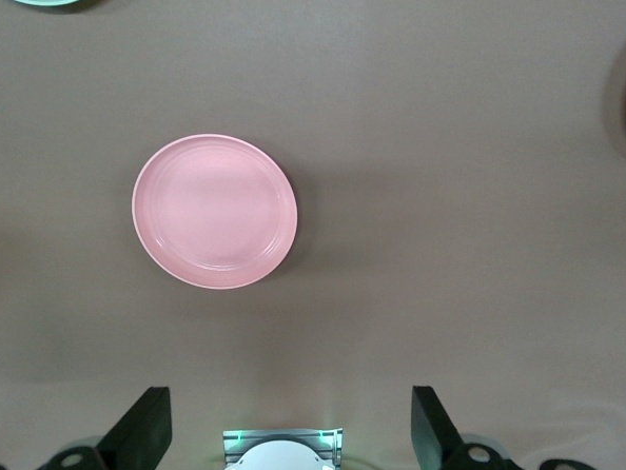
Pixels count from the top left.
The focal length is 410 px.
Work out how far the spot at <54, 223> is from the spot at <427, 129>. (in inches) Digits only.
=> 18.8
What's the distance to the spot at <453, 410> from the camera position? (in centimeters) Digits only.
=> 65.7
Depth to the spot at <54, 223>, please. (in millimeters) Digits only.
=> 513
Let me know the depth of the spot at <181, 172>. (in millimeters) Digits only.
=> 496
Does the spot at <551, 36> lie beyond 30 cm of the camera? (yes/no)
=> Yes
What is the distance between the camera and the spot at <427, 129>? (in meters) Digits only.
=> 0.494
